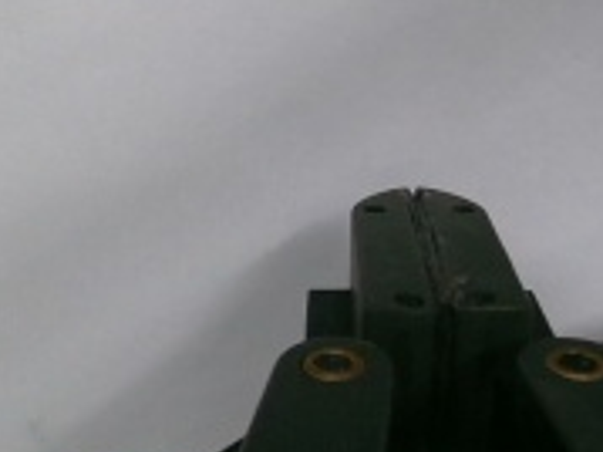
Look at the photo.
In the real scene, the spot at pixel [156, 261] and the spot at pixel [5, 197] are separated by 2.7 cm, point to point.
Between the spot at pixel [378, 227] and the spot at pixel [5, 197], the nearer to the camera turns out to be the spot at pixel [378, 227].
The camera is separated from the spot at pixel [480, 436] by 7.5 cm.
